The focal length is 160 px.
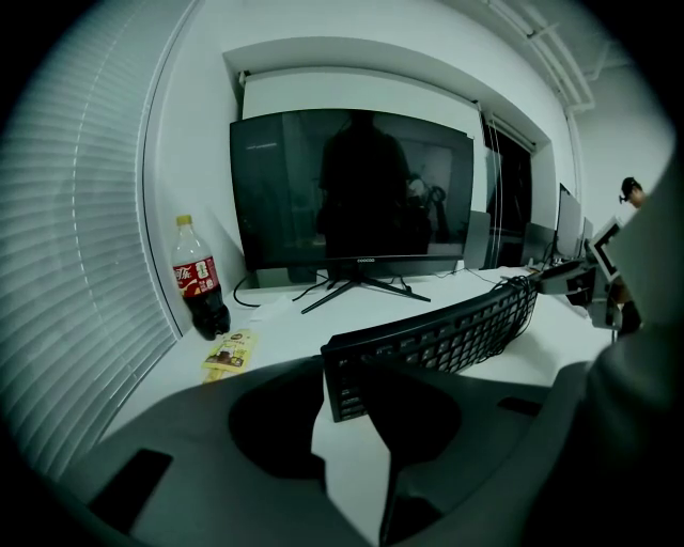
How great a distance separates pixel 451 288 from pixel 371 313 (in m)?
0.30

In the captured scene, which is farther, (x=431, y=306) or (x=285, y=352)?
(x=431, y=306)

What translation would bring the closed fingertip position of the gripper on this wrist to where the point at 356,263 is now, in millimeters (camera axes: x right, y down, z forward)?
(30, -82, 300)

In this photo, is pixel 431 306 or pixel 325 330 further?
pixel 431 306

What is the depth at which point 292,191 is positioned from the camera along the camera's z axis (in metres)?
0.33

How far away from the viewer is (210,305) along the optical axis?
0.860 ft

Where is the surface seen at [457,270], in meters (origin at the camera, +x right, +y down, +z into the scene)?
(0.461, -0.015, 0.561)

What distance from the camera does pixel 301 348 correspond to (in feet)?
0.89

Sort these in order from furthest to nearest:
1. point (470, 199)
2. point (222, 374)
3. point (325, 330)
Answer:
point (470, 199), point (325, 330), point (222, 374)

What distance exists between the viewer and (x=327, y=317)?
1.179 ft

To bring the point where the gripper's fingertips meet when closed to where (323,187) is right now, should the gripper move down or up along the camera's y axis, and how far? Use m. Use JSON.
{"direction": "up", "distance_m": 0.246}

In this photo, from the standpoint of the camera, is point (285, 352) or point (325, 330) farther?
point (325, 330)

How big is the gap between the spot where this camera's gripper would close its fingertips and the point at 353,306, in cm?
29.6

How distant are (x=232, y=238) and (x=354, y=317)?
0.61 m

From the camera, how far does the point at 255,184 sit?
0.31m

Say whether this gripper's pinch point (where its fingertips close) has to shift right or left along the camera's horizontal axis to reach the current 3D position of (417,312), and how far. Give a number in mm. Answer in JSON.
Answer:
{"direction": "right", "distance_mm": 171}

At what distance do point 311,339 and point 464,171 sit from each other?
55.3 cm

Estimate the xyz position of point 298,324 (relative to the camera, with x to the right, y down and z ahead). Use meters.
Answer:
(-0.094, 0.109, 0.339)

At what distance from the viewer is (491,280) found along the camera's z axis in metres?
0.50

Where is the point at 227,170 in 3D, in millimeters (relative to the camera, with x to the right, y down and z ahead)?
(-481, -439, 525)

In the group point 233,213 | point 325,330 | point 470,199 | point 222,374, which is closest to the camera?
point 222,374

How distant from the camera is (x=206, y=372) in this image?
7.63 inches

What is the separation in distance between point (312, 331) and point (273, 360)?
0.318 ft

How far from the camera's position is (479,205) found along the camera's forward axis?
2.287ft

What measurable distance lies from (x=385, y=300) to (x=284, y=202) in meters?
0.35

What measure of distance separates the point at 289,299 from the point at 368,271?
27.7cm

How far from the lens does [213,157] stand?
421 millimetres
